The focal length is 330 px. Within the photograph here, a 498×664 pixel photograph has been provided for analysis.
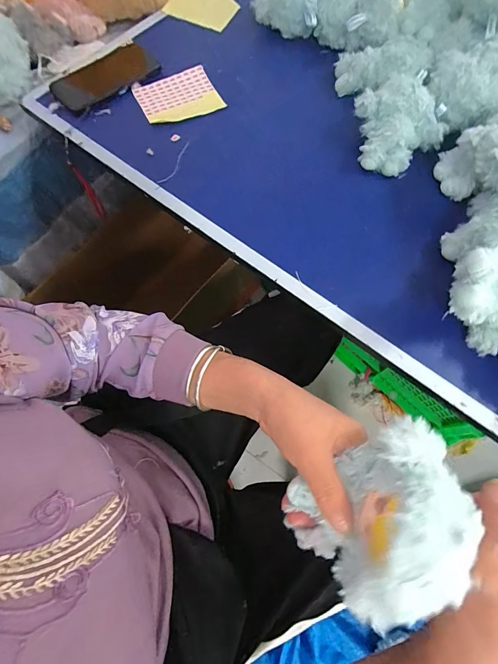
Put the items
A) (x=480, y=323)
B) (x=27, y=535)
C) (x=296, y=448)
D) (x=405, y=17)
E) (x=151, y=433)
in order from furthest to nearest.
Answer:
(x=405, y=17), (x=151, y=433), (x=480, y=323), (x=296, y=448), (x=27, y=535)

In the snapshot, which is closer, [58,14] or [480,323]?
[480,323]

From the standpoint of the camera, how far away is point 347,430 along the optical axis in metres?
0.27

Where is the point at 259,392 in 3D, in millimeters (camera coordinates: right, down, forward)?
(9, 53, 288)

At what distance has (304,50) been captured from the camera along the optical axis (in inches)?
22.13

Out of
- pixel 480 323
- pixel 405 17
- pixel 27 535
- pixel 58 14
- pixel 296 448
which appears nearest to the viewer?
pixel 27 535

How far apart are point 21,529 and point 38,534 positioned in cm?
1.2

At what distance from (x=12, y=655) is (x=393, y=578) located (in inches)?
8.00

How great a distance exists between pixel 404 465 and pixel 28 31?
76.9 centimetres

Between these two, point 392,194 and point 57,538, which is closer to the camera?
point 57,538

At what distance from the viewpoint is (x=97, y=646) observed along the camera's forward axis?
20.8cm

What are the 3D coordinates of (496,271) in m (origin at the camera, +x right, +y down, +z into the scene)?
(0.231, -0.056, 0.302)

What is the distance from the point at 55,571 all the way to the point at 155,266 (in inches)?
36.00

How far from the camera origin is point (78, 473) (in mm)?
248

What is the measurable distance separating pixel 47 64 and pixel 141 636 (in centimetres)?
79.1

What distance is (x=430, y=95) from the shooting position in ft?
1.42

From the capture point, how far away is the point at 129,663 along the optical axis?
22.5 cm

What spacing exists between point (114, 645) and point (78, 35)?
33.57 inches

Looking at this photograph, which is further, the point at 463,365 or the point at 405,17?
the point at 405,17

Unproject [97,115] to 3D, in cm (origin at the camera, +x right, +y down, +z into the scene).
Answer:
(-22.8, -32.7, 49.7)

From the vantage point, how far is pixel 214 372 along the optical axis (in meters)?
0.32

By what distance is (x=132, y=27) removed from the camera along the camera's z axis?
57.3 centimetres

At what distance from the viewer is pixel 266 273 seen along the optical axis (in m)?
0.41
